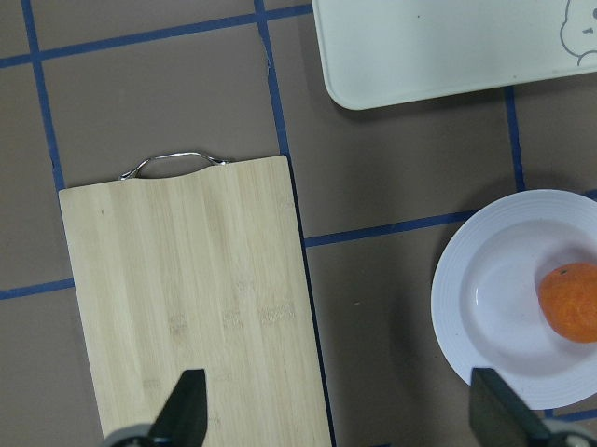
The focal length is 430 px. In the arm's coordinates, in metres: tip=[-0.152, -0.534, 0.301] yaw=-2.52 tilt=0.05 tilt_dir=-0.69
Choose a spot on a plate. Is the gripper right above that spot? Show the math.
Plate: at (490, 323)
Going straight down, the gripper lands at: (316, 262)
Offset right in the picture ~ 0.186 m
Offset up in the picture ~ -0.068 m
Picture right, in the arm's axes = (cos(yaw), sin(yaw)) = (cos(-2.52), sin(-2.52)) = (-0.813, -0.582)
Picture up, in the arm's axes = (-sin(yaw), cos(yaw)) = (0.582, -0.813)
Move = offset right * picture right + offset up * picture up = 0.186 * (-0.813, -0.582) + (-0.068) * (0.582, -0.813) = (-0.191, -0.053) m
Goal = tip + move = (-0.152, -0.534) + (-0.191, -0.053) = (-0.343, -0.587) m
Distance to move = sqrt((-0.191)**2 + (-0.053)**2) = 0.198 m
Lined up (within 0.02 m)? 0.198 >= 0.02, so no
